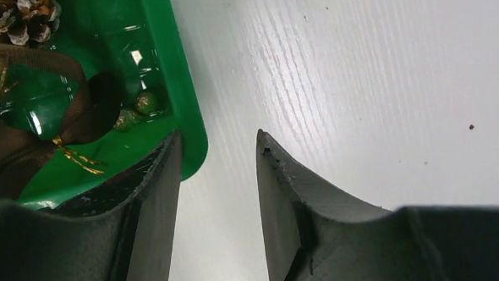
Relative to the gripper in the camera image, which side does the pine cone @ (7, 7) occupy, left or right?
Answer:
Left
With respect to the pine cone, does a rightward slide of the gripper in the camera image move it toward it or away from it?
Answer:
Away from it
